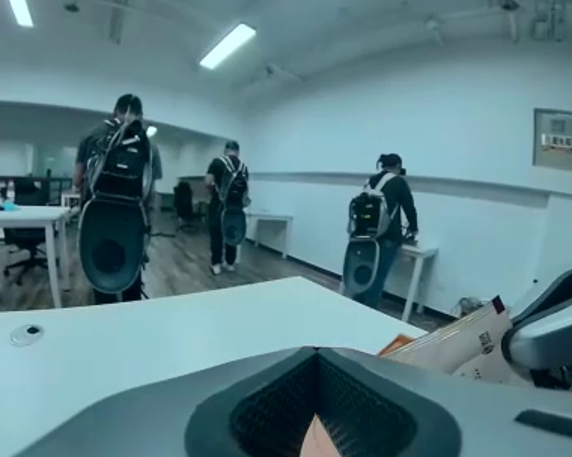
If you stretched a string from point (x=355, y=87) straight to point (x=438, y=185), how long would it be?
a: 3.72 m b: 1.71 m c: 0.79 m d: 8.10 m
b: 1.71 m

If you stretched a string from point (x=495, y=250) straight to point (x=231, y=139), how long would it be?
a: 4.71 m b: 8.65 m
a: 4.71 m

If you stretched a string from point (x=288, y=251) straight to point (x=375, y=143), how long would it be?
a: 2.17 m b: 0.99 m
a: 2.17 m

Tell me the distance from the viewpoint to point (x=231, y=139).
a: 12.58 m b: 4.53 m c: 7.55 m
b: 4.53 m

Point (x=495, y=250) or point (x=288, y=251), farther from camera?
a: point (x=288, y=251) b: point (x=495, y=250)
a: point (x=288, y=251)

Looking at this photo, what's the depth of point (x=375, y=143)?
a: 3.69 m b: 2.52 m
b: 2.52 m

